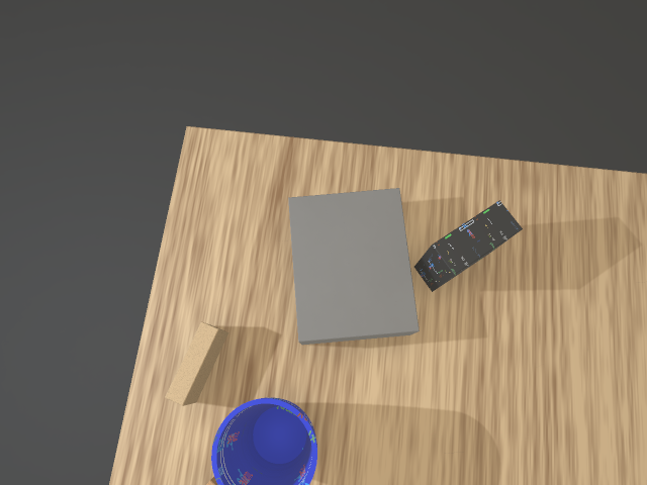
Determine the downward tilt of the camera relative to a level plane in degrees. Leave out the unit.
75
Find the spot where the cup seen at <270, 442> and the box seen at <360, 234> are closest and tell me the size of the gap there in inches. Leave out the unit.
2.5
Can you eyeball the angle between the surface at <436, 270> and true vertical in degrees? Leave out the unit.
0
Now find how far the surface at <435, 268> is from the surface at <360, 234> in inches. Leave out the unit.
3.8
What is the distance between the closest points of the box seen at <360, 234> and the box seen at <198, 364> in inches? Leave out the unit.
3.6
